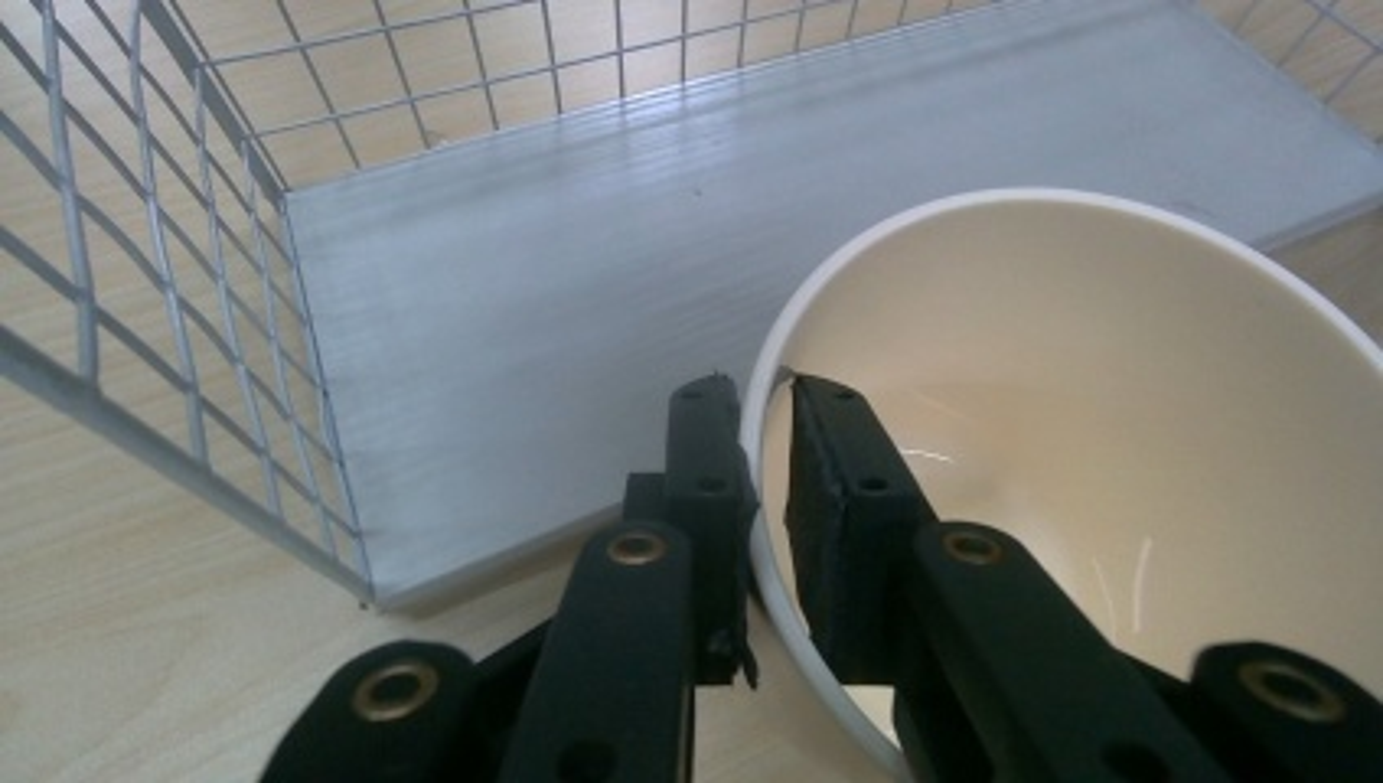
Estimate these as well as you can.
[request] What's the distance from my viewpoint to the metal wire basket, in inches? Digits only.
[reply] 9.5
